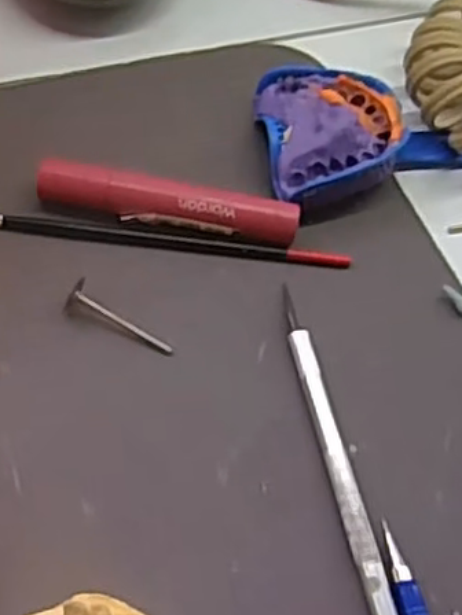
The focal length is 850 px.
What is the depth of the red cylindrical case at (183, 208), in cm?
34.7
